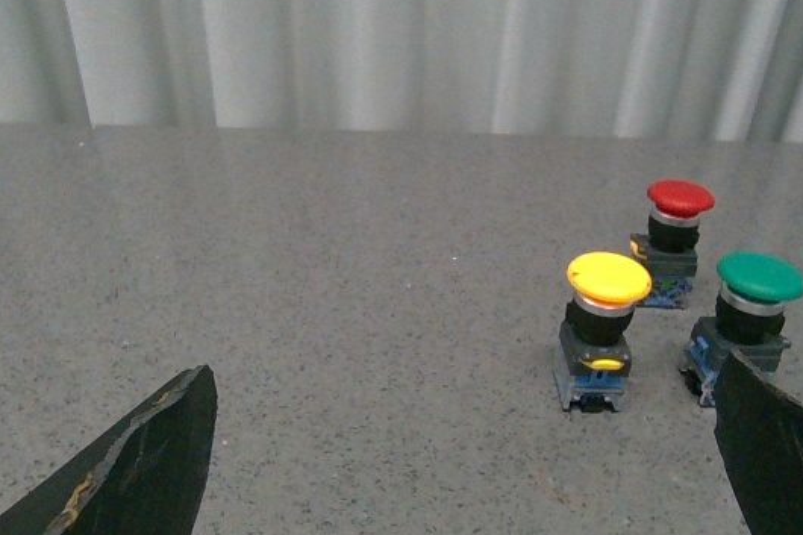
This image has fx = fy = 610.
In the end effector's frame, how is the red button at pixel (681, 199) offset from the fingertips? The hand-frame displacement from the fingertips to the red button at pixel (681, 199) is 15.6cm right, 7.9cm down and 24.2cm forward.
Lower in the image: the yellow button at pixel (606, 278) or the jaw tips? The jaw tips are lower in the image.
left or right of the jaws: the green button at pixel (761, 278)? Should be right.
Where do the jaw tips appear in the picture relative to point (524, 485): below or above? In the picture, the jaw tips are above point (524, 485).
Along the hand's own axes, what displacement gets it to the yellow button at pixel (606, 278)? It's 8.7cm right, 8.0cm down and 15.8cm forward.
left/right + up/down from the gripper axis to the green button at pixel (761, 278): It's 15.7cm right and 7.8cm down in the gripper's frame.
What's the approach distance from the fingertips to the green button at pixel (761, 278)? The green button at pixel (761, 278): 15.5cm.
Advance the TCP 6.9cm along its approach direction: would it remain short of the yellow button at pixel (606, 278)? yes
